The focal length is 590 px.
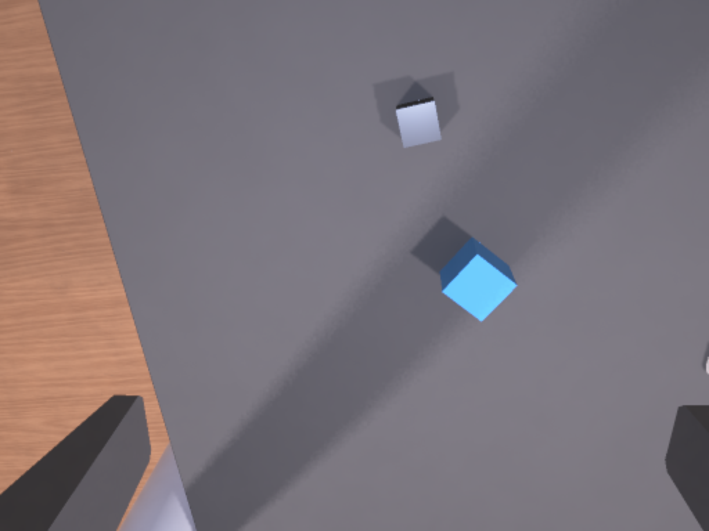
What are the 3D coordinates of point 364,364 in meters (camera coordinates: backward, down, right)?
(-0.461, 0.077, 0.008)

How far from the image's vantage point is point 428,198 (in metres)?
0.406

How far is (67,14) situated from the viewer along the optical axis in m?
0.381

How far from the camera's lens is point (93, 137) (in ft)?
1.346

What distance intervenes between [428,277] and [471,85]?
136 millimetres

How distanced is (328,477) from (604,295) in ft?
0.888

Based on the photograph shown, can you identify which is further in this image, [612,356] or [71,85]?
[612,356]

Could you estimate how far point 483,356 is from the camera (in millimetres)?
449

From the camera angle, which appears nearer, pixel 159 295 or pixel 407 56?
pixel 407 56

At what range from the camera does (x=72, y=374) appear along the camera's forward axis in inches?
58.46

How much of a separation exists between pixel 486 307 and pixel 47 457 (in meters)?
0.330

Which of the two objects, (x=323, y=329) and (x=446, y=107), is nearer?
(x=446, y=107)

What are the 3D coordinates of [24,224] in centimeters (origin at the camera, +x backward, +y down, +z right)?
(-133.9, -9.3, -74.9)

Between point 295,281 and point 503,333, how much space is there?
0.160m

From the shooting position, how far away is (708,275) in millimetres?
410

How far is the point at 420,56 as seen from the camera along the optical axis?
0.372 metres

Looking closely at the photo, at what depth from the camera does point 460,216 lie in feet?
1.342
